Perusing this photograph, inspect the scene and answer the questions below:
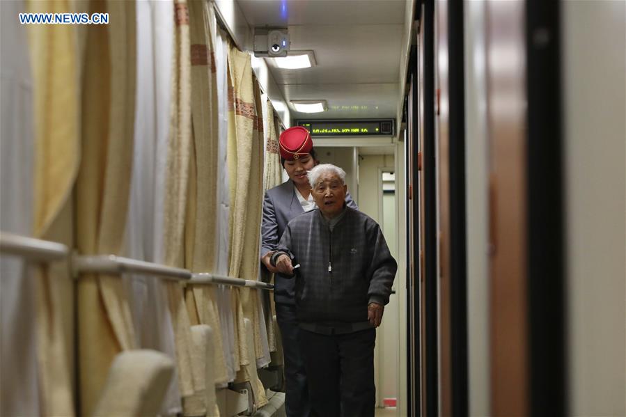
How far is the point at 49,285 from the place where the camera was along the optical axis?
163 centimetres

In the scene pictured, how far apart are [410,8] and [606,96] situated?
2783 mm

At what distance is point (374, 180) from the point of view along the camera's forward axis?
7906mm

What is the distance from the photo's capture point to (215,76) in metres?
3.15

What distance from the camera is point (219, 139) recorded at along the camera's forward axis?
10.8ft

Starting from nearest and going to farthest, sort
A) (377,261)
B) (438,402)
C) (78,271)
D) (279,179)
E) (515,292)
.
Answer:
(515,292) < (78,271) < (438,402) < (377,261) < (279,179)

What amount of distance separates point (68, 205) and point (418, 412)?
8.14 feet

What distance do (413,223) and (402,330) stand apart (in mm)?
2100

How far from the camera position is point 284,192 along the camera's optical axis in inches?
191

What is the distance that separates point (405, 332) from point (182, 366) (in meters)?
3.84

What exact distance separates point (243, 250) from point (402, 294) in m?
2.60

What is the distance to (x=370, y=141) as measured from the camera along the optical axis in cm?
704

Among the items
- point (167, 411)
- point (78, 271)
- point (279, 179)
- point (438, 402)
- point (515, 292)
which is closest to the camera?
point (515, 292)

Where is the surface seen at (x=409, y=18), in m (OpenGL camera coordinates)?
(0.48, 0.95, -3.71)

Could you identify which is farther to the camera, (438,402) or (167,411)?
(438,402)

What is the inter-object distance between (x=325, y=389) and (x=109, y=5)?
248 cm

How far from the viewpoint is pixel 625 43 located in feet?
3.40

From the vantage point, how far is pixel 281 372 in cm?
535

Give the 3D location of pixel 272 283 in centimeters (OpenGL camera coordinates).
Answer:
(-27, -50, -494)

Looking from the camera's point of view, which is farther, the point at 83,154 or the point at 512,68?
the point at 83,154

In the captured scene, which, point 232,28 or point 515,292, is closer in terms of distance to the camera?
point 515,292

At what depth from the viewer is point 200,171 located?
2.78m

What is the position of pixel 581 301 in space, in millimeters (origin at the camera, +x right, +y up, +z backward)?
(397, -138, -1096)
